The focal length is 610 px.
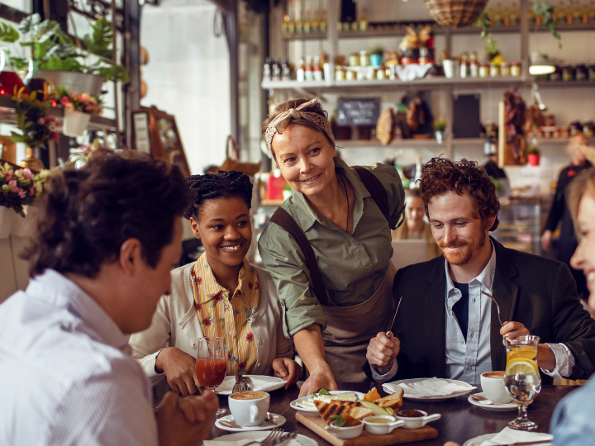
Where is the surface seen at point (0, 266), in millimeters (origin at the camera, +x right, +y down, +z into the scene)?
(-1365, 200, 2902)

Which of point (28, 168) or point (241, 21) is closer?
point (28, 168)

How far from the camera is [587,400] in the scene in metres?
0.84

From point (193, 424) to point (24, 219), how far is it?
204cm

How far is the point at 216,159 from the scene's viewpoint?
7155 millimetres

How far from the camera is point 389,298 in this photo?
93.8 inches

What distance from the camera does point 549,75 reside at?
23.4 feet

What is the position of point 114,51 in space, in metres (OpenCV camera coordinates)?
(-1.17, -1.10, 3.98)

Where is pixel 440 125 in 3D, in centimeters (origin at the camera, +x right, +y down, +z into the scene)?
(161, -110, 681)

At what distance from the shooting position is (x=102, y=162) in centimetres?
105

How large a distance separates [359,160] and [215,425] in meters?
6.56

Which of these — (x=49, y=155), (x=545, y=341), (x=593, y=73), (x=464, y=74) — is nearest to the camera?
(x=545, y=341)

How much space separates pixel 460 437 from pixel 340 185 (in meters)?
1.16

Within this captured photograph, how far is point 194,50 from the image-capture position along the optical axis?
7.05 meters

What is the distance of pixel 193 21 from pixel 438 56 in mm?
3048

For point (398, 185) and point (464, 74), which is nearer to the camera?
point (398, 185)

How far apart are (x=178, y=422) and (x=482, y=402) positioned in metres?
0.83

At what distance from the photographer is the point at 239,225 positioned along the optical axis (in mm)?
2083

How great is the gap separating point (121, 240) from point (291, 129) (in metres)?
1.18

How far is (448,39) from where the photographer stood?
7464 mm

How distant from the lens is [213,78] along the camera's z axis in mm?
7157

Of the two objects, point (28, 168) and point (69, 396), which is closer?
point (69, 396)

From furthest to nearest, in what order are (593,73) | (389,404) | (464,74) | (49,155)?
(593,73) > (464,74) > (49,155) > (389,404)
